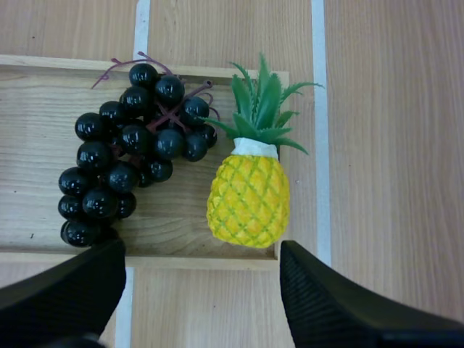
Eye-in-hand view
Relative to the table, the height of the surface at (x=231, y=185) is 6.1 cm.
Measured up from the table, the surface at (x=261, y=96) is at 6.7 cm.
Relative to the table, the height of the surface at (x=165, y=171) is 4.0 cm.
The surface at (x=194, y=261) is 2.5 cm above the table.
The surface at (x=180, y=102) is 3.8 cm above the table.
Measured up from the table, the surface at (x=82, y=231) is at 5.6 cm.
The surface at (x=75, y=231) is 5.6 cm above the table.
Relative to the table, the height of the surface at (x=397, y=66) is 0.0 cm.
